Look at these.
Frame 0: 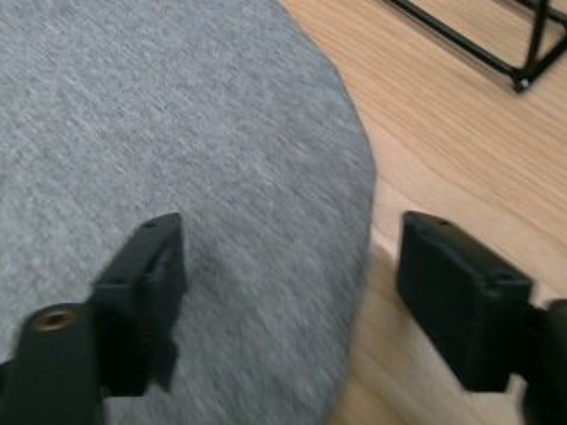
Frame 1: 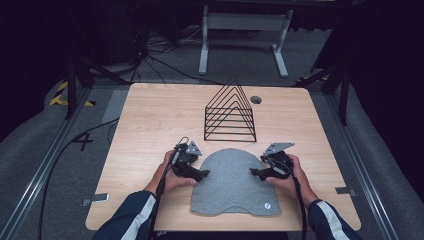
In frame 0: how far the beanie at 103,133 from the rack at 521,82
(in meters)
Roughly 0.139 m
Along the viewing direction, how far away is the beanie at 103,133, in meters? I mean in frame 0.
Roughly 0.123 m
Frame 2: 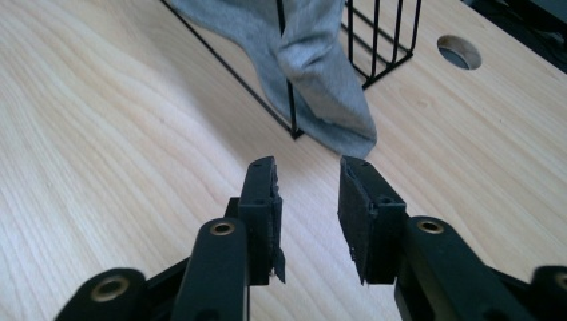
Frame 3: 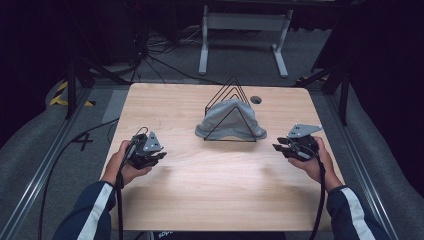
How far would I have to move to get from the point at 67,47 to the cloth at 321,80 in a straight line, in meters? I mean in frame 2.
Roughly 0.194 m
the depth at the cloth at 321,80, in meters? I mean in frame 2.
Roughly 0.163 m
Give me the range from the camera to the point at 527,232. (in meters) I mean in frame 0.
Roughly 0.116 m
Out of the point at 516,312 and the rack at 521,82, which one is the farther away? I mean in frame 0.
The rack at 521,82
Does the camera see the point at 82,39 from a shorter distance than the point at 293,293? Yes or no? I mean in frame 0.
No
